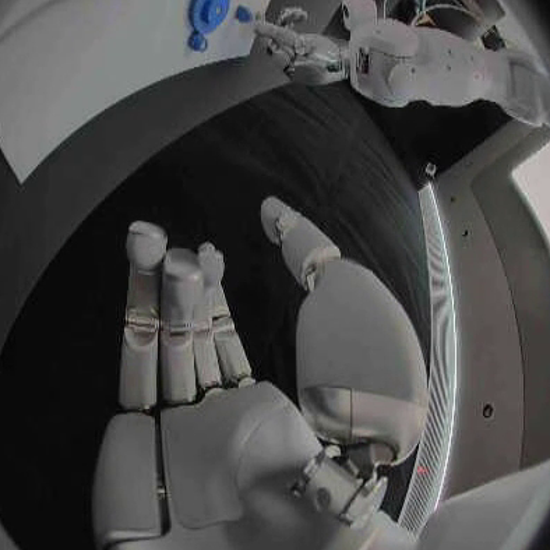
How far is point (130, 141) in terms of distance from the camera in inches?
7.31

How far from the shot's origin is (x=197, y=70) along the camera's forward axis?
0.205 metres

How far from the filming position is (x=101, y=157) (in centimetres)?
15.1

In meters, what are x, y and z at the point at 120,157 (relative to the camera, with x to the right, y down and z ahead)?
(-0.210, -0.134, 0.185)

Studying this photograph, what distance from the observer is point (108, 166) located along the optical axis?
0.172 metres

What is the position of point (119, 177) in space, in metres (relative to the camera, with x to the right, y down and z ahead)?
(-0.231, -0.119, 0.206)

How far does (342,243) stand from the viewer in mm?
1025

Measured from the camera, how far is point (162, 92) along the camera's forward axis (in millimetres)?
180

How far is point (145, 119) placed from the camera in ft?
0.609

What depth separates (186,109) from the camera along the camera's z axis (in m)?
0.251

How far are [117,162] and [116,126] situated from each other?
5.1 cm

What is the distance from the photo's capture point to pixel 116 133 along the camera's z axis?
0.504 feet

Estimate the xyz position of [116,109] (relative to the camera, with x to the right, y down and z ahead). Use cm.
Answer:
(-17.5, -15.3, 13.2)
